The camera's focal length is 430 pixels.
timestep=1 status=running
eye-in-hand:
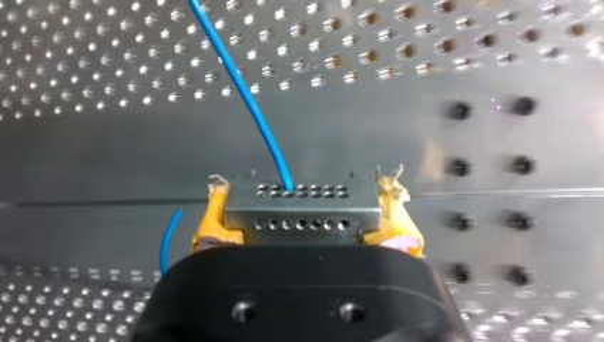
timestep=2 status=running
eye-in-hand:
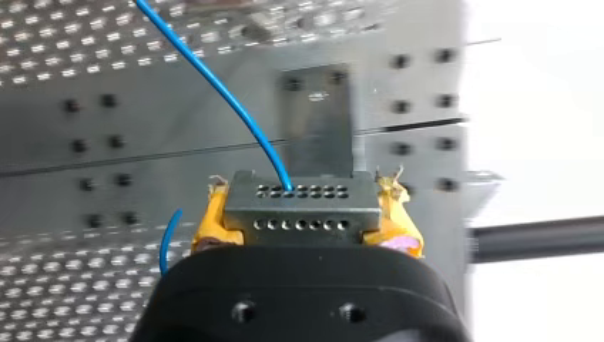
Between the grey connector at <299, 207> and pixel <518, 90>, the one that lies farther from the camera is pixel <518, 90>.
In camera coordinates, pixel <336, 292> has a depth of eight centimetres.
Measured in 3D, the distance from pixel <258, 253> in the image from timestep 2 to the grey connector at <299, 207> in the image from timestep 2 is three centimetres.
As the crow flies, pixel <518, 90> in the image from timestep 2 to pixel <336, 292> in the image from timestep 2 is twenty-nine centimetres.
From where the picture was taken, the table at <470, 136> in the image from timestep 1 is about twenty-three centimetres away.
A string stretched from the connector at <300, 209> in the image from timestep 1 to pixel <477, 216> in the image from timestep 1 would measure fifteen centimetres.
